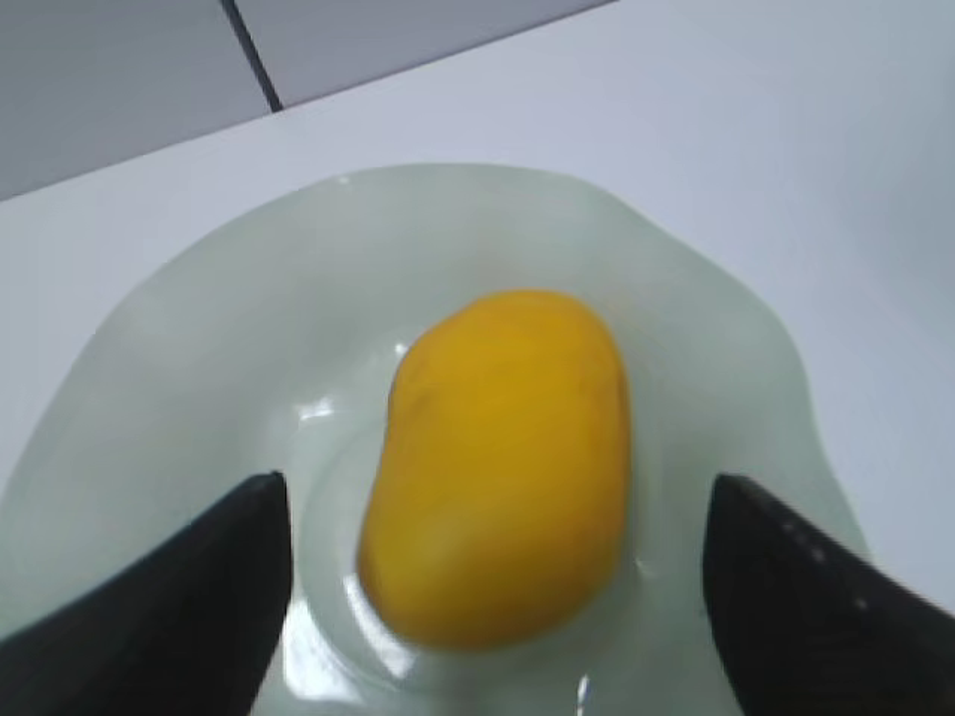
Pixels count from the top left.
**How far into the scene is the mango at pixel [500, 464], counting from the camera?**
~17.8cm

